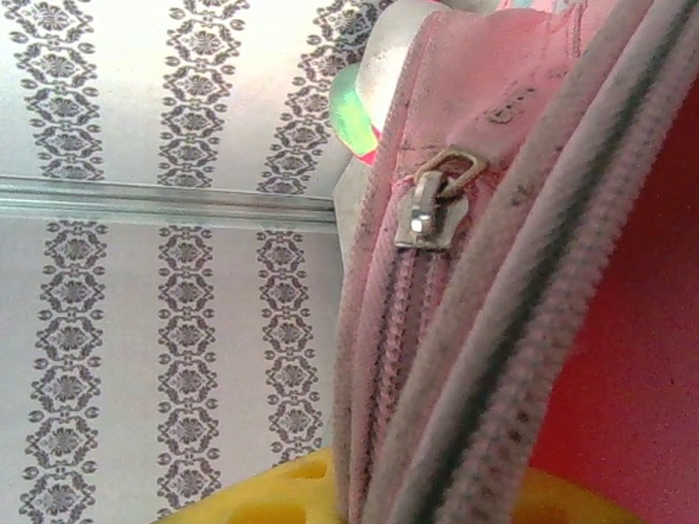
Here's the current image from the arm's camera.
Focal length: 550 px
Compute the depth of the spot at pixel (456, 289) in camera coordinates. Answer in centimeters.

6.5

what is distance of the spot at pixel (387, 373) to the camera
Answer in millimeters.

71

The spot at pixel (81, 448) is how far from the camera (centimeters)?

62.0

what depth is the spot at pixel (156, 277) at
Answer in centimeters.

73.2

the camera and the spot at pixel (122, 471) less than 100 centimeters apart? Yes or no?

Yes.

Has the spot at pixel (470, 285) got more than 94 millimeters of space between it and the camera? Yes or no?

No.

